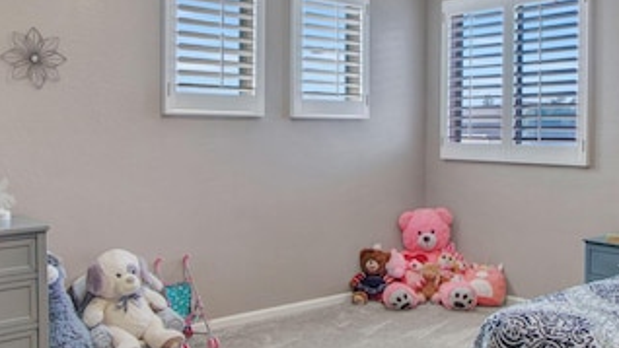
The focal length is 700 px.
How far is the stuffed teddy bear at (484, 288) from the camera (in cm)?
486.1
